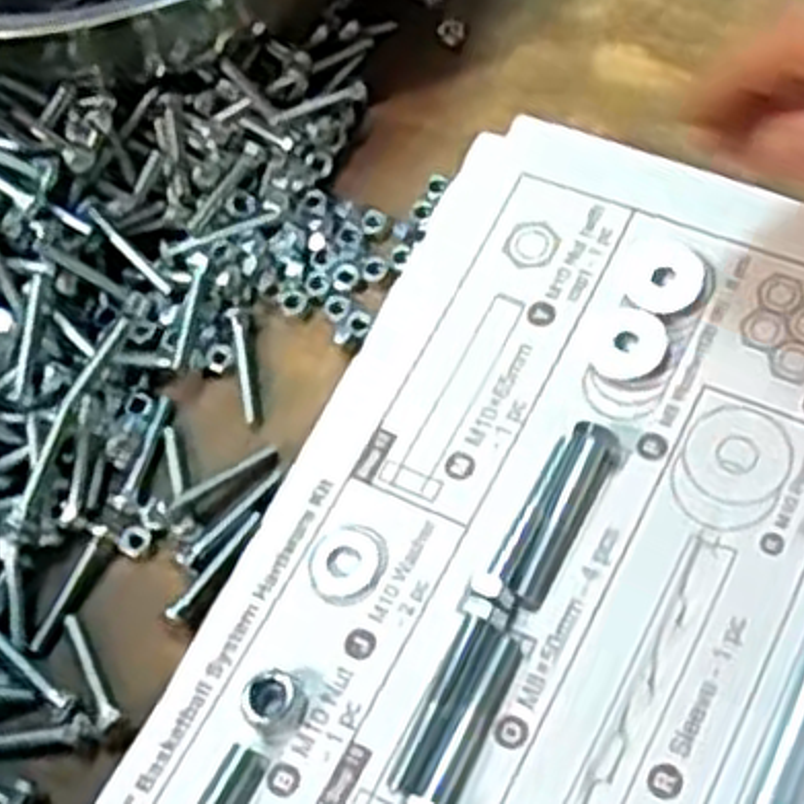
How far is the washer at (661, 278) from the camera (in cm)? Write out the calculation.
Opposite edges: (625, 278), (708, 278)
Physical span ≈ 2.5 cm
Apparent span = 708 - 625 = 83 px
Focal length ≈ 1280 px
Distance from the camera = focal length × physical span / apparent span = 1280 × 2.5 / 83 = 38.6 cm
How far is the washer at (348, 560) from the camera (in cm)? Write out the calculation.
Opposite edges: (307, 563), (387, 563)
Physical span ≈ 2.3 cm
Apparent span = 387 - 307 = 80 px
Distance from the camera = focal length × physical span / apparent span = 1280 × 2.3 / 80 = 36.8 cm
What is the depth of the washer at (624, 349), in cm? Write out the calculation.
Opposite edges: (593, 345), (669, 345)
Physical span ≈ 2.3 cm
Apparent span = 669 - 593 = 76 px
Distance from the camera = focal length × physical span / apparent span = 1280 × 2.3 / 76 = 38.7 cm
